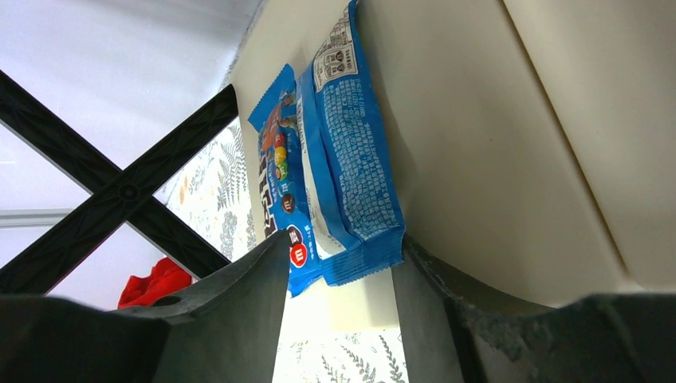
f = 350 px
**Question:** Tell which is farther away: point x=45, y=84 or the blue bag at x=351, y=159.
**Answer:** Point x=45, y=84.

**Question:** Tell which is farther away: point x=27, y=166 or point x=362, y=141.
**Answer:** Point x=27, y=166.

**Question:** Tell which is farther away: point x=320, y=155 or point x=194, y=253.
**Answer:** Point x=194, y=253.

**Question:** Tell which is farther away: point x=192, y=65 or point x=269, y=320.
**Answer:** Point x=192, y=65.

**Question:** How distant is point x=45, y=84 from the blue bag at x=351, y=159?
**Answer:** 46.6 cm.

